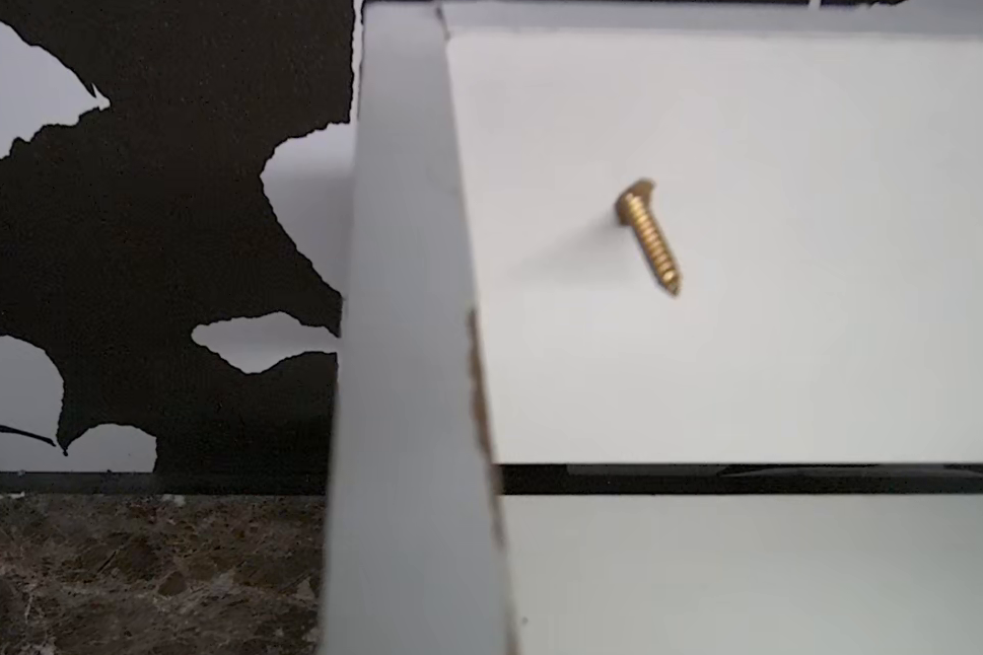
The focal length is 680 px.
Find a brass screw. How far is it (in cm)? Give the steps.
Location: (652, 238)
Edge pixels: (630, 186), (662, 290)
Apparent size = sqrt((662 - 630)^2 + (290 - 186)^2) = 109 px
True size ≈ 1.6 cm
Distance from the camera = focal length * true size / apparent size = 680 * 1.6 / 109 = 10.0 cm
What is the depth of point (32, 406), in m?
0.476
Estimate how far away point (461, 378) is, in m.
0.060
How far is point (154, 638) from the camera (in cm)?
42.0
